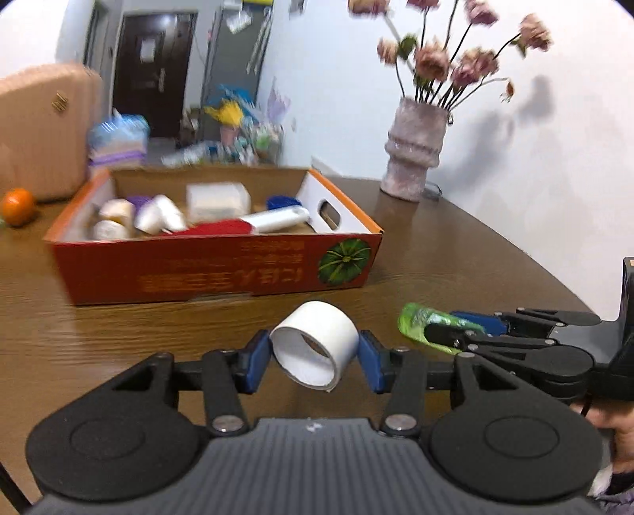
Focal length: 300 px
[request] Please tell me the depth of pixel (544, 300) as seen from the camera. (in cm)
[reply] about 40.2 cm
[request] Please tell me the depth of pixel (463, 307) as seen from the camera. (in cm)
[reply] about 34.2 cm
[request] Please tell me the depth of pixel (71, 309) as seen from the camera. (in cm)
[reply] about 21.0 cm
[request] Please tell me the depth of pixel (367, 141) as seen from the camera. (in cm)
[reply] about 115.9 cm
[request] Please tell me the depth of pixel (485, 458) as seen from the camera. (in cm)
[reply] about 4.2 cm
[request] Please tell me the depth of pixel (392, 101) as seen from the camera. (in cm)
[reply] about 99.0 cm
